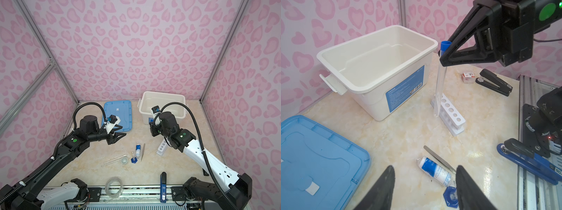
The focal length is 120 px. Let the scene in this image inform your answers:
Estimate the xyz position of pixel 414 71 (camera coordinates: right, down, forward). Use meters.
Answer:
(-0.025, -0.106, 0.398)

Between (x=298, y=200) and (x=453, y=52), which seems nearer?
(x=453, y=52)

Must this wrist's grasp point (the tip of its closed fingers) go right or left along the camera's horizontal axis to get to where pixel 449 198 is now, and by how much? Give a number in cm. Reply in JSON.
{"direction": "right", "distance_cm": 6.8}

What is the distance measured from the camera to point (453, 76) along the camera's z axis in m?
0.581

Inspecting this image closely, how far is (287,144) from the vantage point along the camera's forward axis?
0.357m

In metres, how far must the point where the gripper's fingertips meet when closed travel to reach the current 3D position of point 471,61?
0.156

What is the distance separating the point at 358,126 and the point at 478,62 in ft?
1.313

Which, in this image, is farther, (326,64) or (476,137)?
(476,137)

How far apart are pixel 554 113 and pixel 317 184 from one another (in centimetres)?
64.2

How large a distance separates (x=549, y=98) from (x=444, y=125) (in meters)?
0.308

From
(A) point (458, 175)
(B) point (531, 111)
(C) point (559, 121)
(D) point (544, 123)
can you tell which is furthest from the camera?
(B) point (531, 111)

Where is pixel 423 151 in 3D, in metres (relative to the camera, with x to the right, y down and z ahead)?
(0.006, 0.134, 0.361)

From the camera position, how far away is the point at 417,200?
0.290m

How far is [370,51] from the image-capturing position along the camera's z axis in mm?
465

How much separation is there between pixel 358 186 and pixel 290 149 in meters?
0.239

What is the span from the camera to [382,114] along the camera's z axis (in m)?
0.394

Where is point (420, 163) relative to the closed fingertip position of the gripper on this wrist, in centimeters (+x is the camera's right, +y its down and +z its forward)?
(-0.2, 9.7, 22.2)

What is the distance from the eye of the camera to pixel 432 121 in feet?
1.397

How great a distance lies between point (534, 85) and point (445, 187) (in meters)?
0.612

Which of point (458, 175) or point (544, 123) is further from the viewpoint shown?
point (544, 123)

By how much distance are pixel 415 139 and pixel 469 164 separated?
173mm

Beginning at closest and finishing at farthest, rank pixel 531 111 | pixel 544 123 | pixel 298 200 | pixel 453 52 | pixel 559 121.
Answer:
pixel 453 52, pixel 298 200, pixel 559 121, pixel 544 123, pixel 531 111

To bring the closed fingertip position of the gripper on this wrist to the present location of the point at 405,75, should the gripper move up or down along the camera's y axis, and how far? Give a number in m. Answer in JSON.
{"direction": "up", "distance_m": 0.137}

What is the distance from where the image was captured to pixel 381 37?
1.564 ft

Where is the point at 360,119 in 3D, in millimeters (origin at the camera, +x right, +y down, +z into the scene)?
(-217, 48, 423)

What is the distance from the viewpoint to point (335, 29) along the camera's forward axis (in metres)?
0.462

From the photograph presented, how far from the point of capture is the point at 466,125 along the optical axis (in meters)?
0.419
